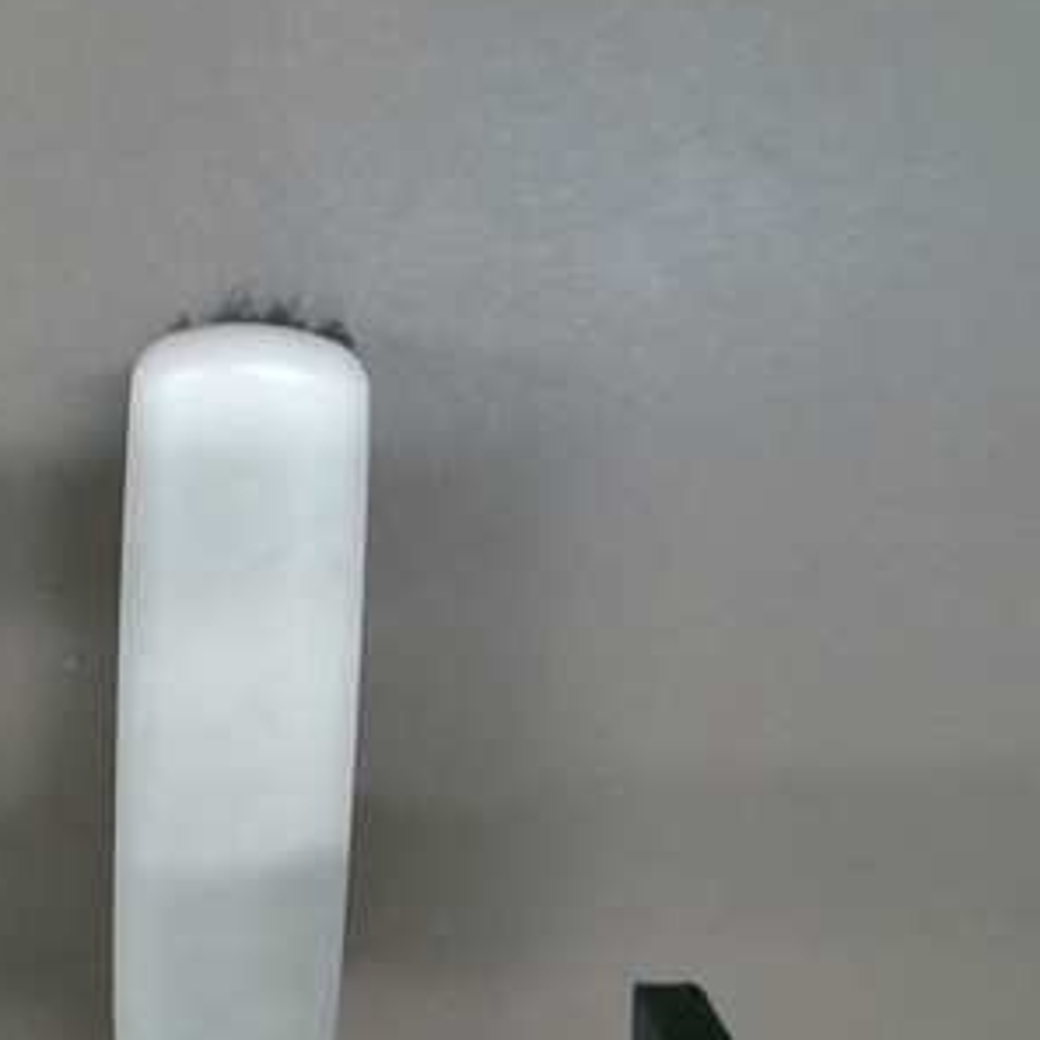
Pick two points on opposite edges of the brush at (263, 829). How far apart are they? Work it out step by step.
Physical span ≈ 3.6 cm
Edges: (118, 826), (349, 832)
Apparent span = sqrt((349 - 118)^2 + (832 - 826)^2) = 231 px
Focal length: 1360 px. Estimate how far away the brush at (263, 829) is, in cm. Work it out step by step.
Distance = focal length * physical span / apparent span = 1360 * 3.6 / 231 = 21.2 cm
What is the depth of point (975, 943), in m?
0.27
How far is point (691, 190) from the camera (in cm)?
25.0
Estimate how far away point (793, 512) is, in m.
0.26
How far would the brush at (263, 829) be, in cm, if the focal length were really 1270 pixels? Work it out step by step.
Distance = focal length * physical span / apparent span = 1270 * 3.6 / 231 = 19.8 cm
